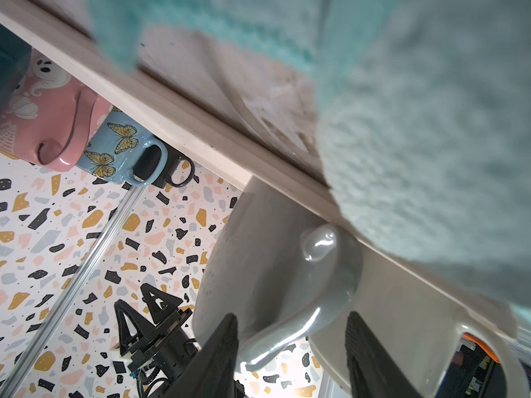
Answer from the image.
**Question:** After flipping this image so top swaps with bottom, is the butterfly mug located at (x=113, y=151) on the left or right?
**Answer:** Left.

**Question:** From the camera's view, which way would the butterfly mug located at (x=113, y=151) have to be slid to move it toward the gripper, left or right?
**Answer:** Right.

